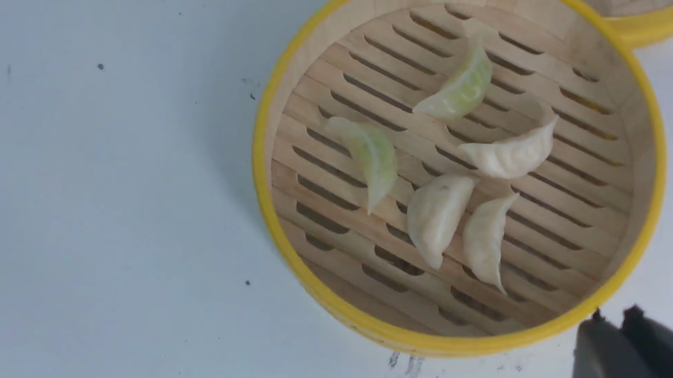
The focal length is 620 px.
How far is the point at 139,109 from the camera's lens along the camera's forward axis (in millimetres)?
419

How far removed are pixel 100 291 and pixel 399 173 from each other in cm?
19.7

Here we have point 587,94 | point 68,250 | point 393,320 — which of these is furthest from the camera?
point 68,250

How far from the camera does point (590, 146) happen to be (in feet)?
1.17

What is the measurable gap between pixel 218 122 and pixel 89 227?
0.10 meters

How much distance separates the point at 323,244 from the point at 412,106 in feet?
0.32

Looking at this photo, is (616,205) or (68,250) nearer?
(616,205)

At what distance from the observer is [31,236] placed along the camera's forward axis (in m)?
0.40

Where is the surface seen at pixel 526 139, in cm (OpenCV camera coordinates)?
(10.3, -2.7, 33.4)

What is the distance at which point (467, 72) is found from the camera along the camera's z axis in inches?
13.68

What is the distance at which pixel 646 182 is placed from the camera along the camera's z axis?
0.32 m

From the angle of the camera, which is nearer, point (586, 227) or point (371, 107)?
point (586, 227)

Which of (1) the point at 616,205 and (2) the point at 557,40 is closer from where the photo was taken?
(1) the point at 616,205

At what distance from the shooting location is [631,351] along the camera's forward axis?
9.3 cm

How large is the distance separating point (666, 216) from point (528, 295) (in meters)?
0.11

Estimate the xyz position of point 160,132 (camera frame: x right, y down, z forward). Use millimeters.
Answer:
(-114, -36, 414)

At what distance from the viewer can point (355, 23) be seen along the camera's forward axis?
37.8 centimetres

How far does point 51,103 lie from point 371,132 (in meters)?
0.22

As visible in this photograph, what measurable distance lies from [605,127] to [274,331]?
23.0 centimetres

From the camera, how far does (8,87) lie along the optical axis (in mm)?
430

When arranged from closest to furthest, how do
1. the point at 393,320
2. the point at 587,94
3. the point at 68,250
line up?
1. the point at 393,320
2. the point at 587,94
3. the point at 68,250

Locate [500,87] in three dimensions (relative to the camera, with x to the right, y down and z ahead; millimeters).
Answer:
(98, -61, 370)

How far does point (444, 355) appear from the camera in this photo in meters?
0.34
